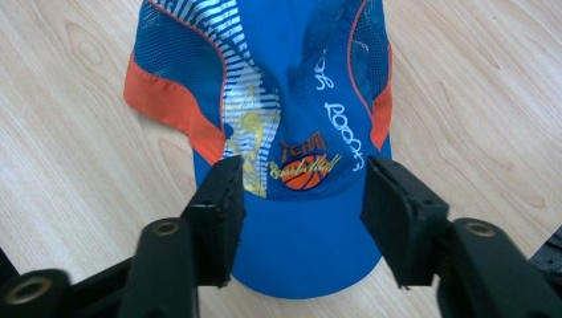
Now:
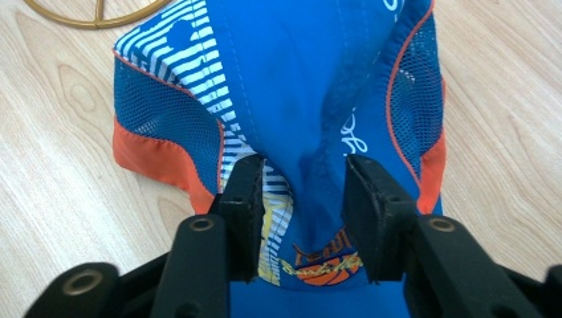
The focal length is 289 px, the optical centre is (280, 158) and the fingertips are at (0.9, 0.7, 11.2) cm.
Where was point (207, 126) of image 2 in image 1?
[212, 65]
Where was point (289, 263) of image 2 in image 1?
[276, 162]
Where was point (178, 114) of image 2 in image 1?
[188, 55]
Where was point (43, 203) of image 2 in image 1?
[52, 142]
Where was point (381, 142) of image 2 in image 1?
[343, 83]
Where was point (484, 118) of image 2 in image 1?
[423, 83]
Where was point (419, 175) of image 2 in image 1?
[372, 113]
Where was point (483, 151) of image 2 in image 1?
[421, 108]
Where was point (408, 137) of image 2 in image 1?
[363, 81]
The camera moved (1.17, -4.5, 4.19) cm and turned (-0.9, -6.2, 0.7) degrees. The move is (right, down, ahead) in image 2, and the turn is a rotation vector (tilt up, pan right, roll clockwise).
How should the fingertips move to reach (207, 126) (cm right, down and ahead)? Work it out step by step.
Same point in image 1: (212, 65)
Lens distortion: small
Without the rotation = (212, 65) rotated by (0.9, 6.2, -0.7) degrees = (243, 62)
Shift in y = 62 − 126 = -64 px
Pixels from centre = 62 − 158 = -96 px
Depth = (focal length × move down − pixels from centre × move ahead) ÷ shift = (289 × (-4.5) − (-96) × 4.19) ÷ (-64) = (-1300.5 − (-402.24)) ÷ (-64) = -898.26 ÷ (-64) = 14.0 cm
Right of the camera = (x − centre x) × depth ÷ focal length = (207 − 280) × 14.0 ÷ 289 = -3.5 cm
Down from the camera = (y − centre y) × depth ÷ focal length = (126 − 158) × 14.0 ÷ 289 = -1.6 cm
From the fingertips = (right, down, depth) − fingertips = (-3.5, -1.6, 14.0) − (0.9, 0.7, 11.2) = (-4.4, -2.3, 2.8) cm
Would the fingertips close on that exact spot? no
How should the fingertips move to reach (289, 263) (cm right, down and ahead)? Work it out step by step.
Same point in image 1: (276, 162)
Lens distortion: small
Without the rotation = (276, 162) rotated by (0.9, 6.2, -0.7) degrees = (307, 157)
Shift in y = 157 − 263 = -106 px
Pixels from centre = 157 − 158 = -1 px
Depth = (focal length × move down − pixels from centre × move ahead) ÷ shift = (289 × (-4.5) − (-1) × 4.19) ÷ (-106) = (-1300.5 − (-4.19)) ÷ (-106) = -1296.31 ÷ (-106) = 12.2 cm
Right of the camera = (x − centre x) × depth ÷ focal length = (289 − 280) × 12.2 ÷ 289 = 0.4 cm
Down from the camera = (y − centre y) × depth ÷ focal length = (263 − 158) × 12.2 ÷ 289 = 4.4 cm
From the fingertips = (right, down, depth) − fingertips = (0.4, 4.4, 12.2) − (0.9, 0.7, 11.2) = (-0.5, 3.7, 1.0) cm
Would the fingertips close on that exact spot? no
